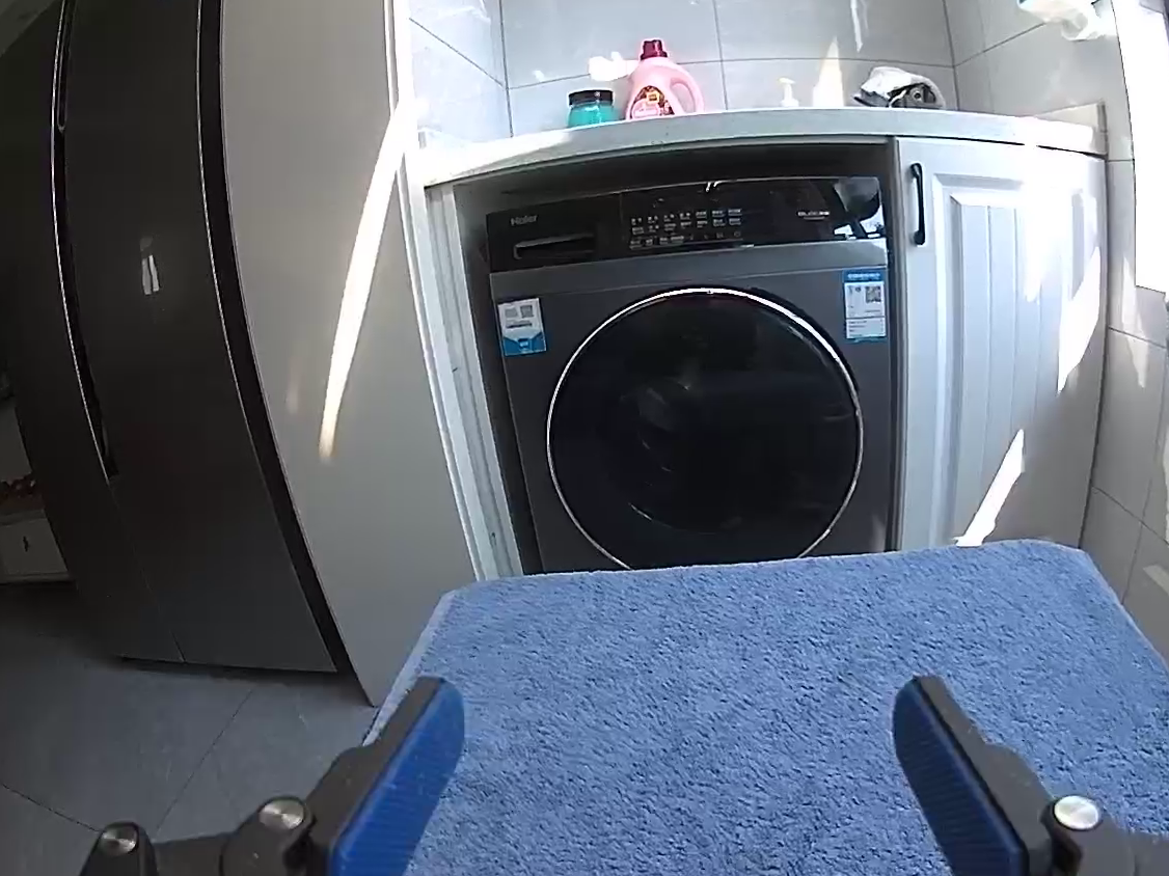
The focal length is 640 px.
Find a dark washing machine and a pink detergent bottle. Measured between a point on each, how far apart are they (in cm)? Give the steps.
Dark washing machine: pixel (697, 340), depth ≈ 89.0 cm
Pink detergent bottle: pixel (662, 87), depth ≈ 120.3 cm
Difference across the image ≈ 70.4 cm
Depth difference = 120.3 - 89.0 = 31.3 cm
Distance = sqrt(difference across the image^2 + depth difference^2) = sqrt(70.4^2 + 31.3^2) = 77.0 cm
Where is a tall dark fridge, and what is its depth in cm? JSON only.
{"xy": [137, 391], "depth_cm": 91.5}
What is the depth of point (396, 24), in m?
0.648
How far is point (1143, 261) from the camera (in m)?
0.785
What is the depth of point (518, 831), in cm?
32.4
